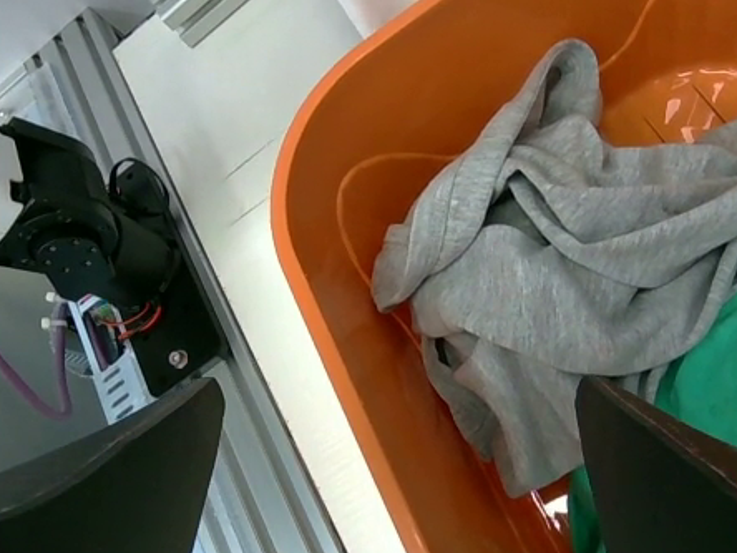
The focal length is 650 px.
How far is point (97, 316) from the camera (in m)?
0.526
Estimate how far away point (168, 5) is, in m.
0.534
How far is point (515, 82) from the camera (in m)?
0.332
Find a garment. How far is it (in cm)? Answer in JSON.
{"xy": [605, 266], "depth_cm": 25.4}
